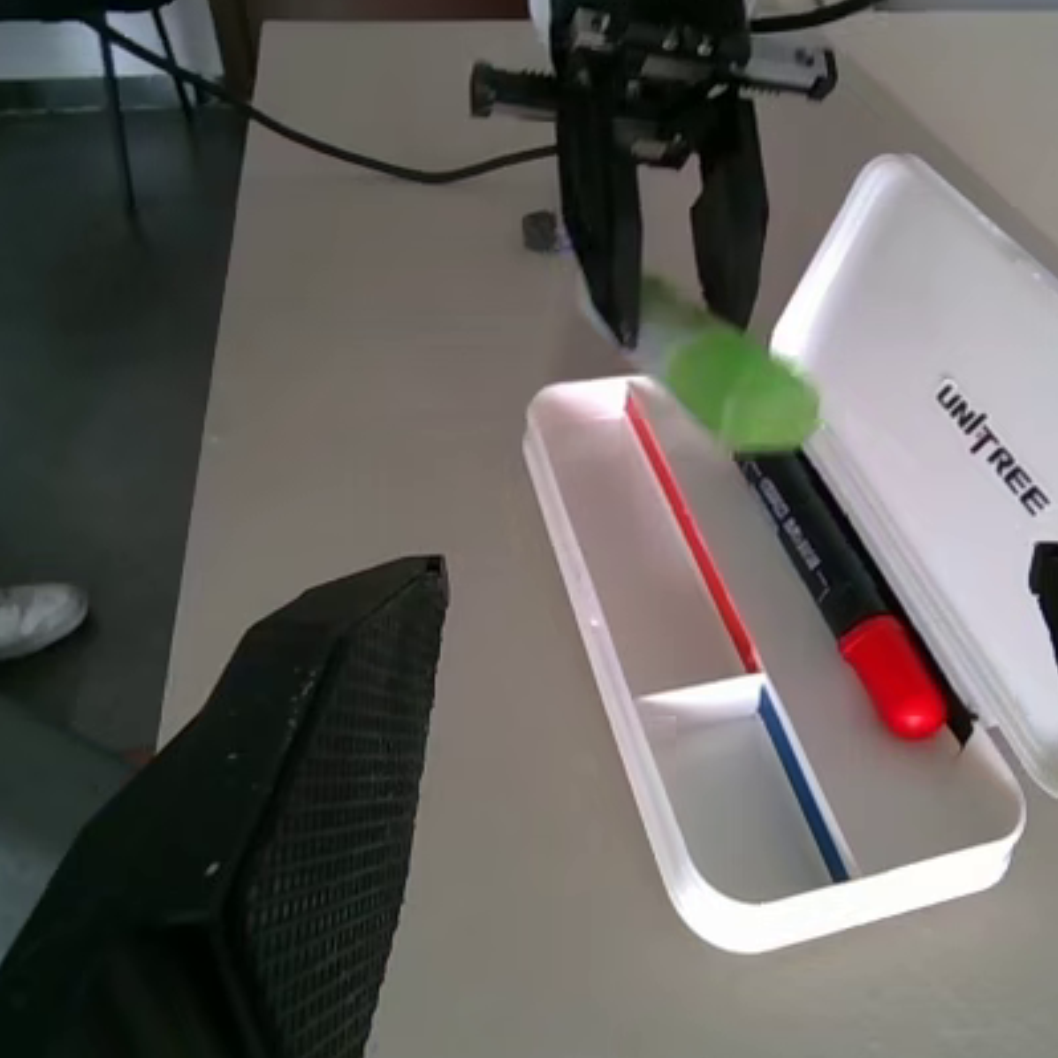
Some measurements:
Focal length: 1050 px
If I flick the red marker near (879, 648) sideways toward whichever left-or-right border of the image is closest, does it go left or right?
Answer: right
Of the two upright gridlines in a rule-of-thirds overlay, which one, left or right, is closer to the green marker near (757, 404)?
Answer: right
Is the red marker near (879, 648) closer to the right or left edge of the photo?
Answer: right
If you counted objects on each side of the photo's vertical midline, which side's count, left or right, would leave out the green marker near (757, 404)?
Answer: left
With y measured upward from the image's bottom edge, which of the red marker near (879, 648) or the green marker near (757, 404) comes first when sorting by y descending?
Answer: the green marker
